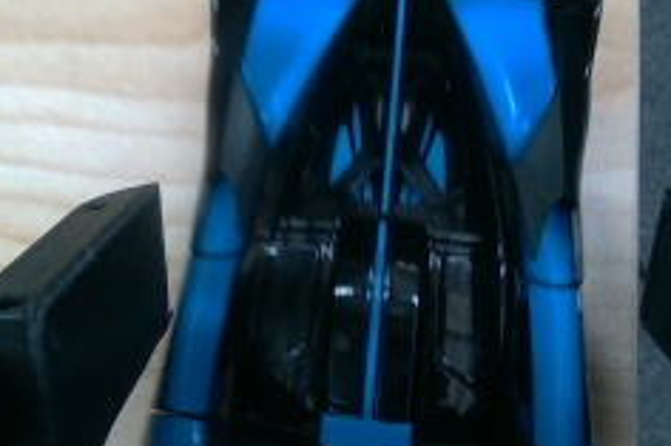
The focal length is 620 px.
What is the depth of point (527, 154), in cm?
8.3
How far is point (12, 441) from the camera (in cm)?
6.6
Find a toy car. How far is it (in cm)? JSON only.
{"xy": [371, 404], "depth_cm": 7.5}
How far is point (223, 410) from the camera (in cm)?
8.0
